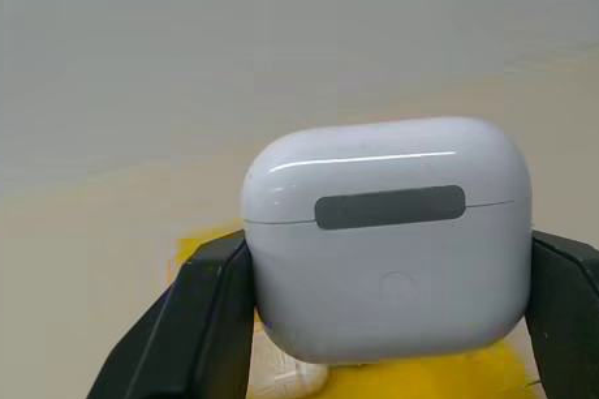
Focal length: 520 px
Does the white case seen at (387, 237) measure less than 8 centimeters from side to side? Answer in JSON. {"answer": true}
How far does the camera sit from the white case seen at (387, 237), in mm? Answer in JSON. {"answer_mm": 85}
